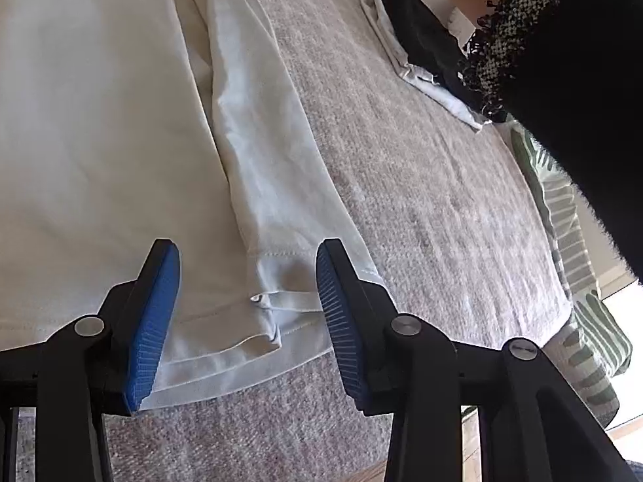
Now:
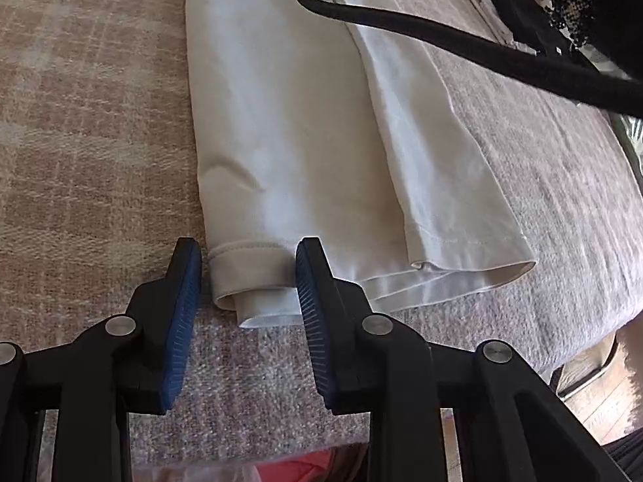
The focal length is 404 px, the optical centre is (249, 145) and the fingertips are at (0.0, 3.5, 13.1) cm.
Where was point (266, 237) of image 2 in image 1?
out of view
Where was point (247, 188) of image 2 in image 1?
out of view
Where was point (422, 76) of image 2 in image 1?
[280, 99]
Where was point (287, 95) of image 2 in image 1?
[72, 125]
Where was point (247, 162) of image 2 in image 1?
out of view
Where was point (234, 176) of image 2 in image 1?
out of view
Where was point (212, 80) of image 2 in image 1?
out of view
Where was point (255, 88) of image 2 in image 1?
[30, 117]
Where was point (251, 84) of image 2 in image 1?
[25, 112]
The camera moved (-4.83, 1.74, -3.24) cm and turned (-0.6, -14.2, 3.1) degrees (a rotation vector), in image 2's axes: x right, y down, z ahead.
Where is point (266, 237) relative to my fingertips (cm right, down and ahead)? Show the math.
Match in image 1: out of view, so can't triangulate
Depth ~ 13.2 cm
Right of the camera = (x - centre x) * depth / focal length = (266 - 249) * 13.2 / 404 = 0.6 cm
Down from the camera = (y - centre y) * depth / focal length = (237 - 145) * 13.2 / 404 = 3.0 cm
Offset = (right, down, depth) - fingertips = (0.6, 3.0, 13.2) - (0.0, 3.5, 13.1) = (0.6, -0.5, 0.1) cm
Between the fingers? yes
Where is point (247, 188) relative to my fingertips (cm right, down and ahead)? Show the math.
Match in image 1: out of view, so can't triangulate
Depth ~ 14.3 cm
Right of the camera = (x - centre x) * depth / focal length = (247 - 249) * 14.3 / 404 = -0.1 cm
Down from the camera = (y - centre y) * depth / focal length = (188 - 145) * 14.3 / 404 = 1.5 cm
Offset = (right, down, depth) - fingertips = (-0.1, 1.5, 14.3) - (0.0, 3.5, 13.1) = (-0.1, -2.0, 1.2) cm
Between the fingers? no
